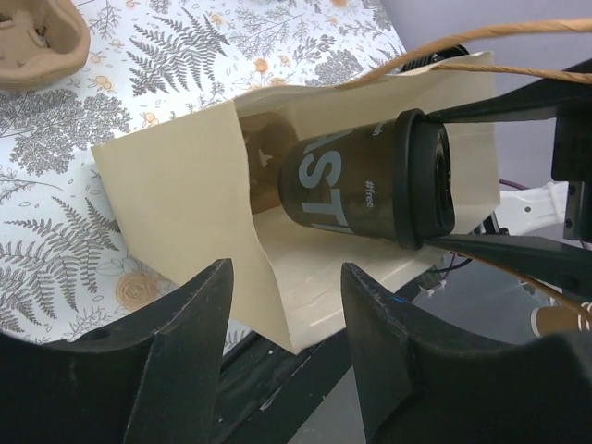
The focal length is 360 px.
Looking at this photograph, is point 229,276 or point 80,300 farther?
point 80,300

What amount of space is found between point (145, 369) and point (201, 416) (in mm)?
48

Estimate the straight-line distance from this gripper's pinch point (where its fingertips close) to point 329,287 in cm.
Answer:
8.3

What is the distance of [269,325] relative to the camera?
17.5cm

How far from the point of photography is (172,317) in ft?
0.281

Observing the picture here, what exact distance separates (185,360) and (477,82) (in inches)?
10.29

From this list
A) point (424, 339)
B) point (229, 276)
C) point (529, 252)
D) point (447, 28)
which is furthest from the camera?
point (447, 28)

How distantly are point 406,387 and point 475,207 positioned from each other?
0.255 m

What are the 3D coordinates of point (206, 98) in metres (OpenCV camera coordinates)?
(-0.102, -0.158, 0.450)

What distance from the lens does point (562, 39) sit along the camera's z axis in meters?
0.568

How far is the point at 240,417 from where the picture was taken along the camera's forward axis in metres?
0.402

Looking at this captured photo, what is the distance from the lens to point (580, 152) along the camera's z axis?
19.9cm

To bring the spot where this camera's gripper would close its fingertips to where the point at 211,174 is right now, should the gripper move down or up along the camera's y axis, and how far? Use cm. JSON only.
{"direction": "up", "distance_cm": 4.2}

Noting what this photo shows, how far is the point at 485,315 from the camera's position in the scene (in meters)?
0.678

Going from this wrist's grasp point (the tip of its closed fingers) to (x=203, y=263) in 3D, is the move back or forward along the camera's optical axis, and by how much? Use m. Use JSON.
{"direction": "forward", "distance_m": 0.062}

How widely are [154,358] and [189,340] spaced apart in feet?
0.070

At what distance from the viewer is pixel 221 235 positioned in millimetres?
184

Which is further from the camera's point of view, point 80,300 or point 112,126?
point 112,126

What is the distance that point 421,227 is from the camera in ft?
0.681

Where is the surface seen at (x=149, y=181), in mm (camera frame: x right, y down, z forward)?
(-90, -28, 234)

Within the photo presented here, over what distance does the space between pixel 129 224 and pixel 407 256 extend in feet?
0.737

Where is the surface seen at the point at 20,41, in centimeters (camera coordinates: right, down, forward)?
(-25.2, -17.3, 33.7)

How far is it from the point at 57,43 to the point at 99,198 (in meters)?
0.151

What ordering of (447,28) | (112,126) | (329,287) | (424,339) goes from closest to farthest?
(424,339) → (329,287) → (112,126) → (447,28)

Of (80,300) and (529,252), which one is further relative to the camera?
(80,300)

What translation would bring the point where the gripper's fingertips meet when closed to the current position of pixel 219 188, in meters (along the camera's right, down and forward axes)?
(-0.031, -0.035, 0.019)

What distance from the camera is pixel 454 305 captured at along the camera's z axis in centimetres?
63.8
